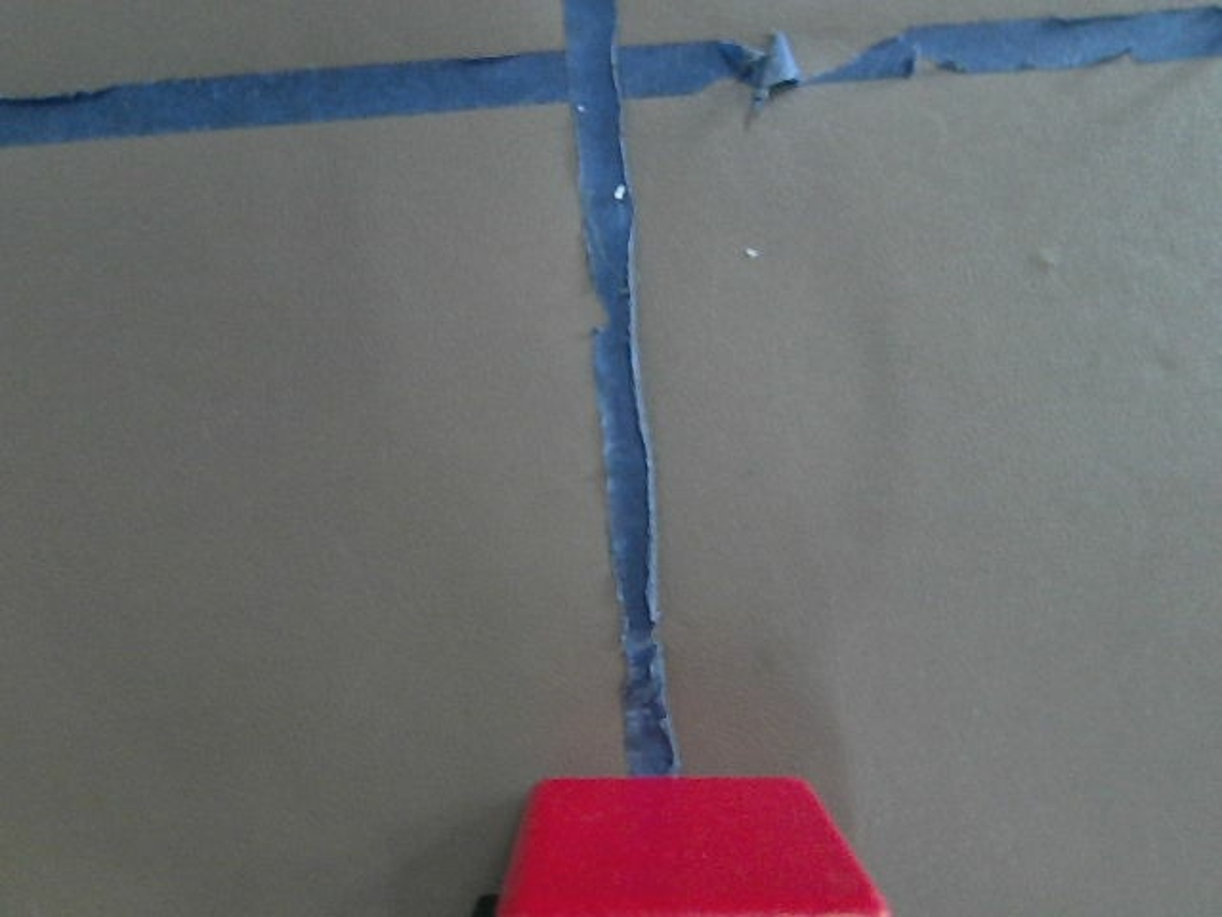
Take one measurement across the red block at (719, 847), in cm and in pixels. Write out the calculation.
Physical size ≈ 4.8 cm
Opposite edges: (516, 847), (848, 847)
Size in pixels = 848 - 516 = 332 px
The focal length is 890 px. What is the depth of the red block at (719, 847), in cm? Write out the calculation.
Depth = focal length · physical size / size in pixels = 890 · 4.8 / 332 = 12.9 cm
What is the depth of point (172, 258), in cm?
16.2
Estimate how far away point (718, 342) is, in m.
0.164
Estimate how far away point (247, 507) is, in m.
0.160
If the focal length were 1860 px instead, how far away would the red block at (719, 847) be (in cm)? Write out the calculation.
Depth = focal length · physical size / size in pixels = 1860 · 4.8 / 332 = 26.9 cm
